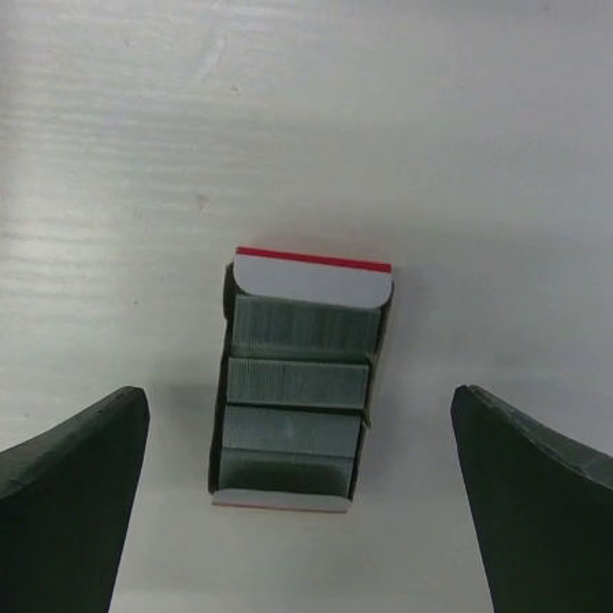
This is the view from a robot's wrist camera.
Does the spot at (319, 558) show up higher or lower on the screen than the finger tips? Lower.
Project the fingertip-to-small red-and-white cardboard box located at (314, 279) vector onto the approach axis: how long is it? 1.7cm.
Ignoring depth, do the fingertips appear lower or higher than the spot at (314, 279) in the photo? Lower.
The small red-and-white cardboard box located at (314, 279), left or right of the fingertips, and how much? Right: 0.4cm.
